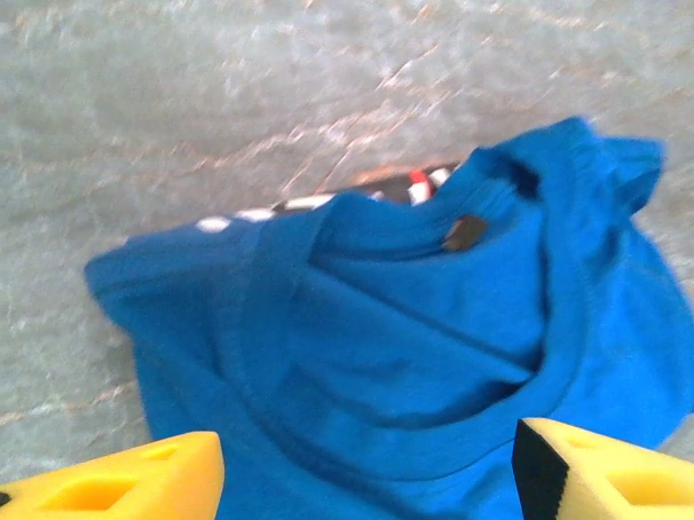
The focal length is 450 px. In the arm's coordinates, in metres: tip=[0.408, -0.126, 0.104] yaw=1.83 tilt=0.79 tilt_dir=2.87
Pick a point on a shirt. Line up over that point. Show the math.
Shirt: pixel (401, 378)
Going straight down, the gripper lands at: (274, 414)
Gap right in the image: about 0.047 m
Gap up in the image: about 0.012 m
Image right, in the arm's axes = (cos(yaw), sin(yaw)) = (cos(1.83), sin(1.83)) = (-0.256, 0.967)
Image up, in the arm's axes = (-sin(yaw), cos(yaw)) = (-0.967, -0.256)
Move = gap right * image right + gap up * image up = 0.047 * (-0.256, 0.967) + 0.012 * (-0.967, -0.256) = (-0.024, 0.042) m
Goal = tip + move = (0.408, -0.126) + (-0.024, 0.042) = (0.384, -0.084) m
Distance to move = sqrt((-0.024)^2 + 0.042^2) = 0.048 m
Lined up before the move (within 0.02 m)? 0.048 >= 0.02, so no
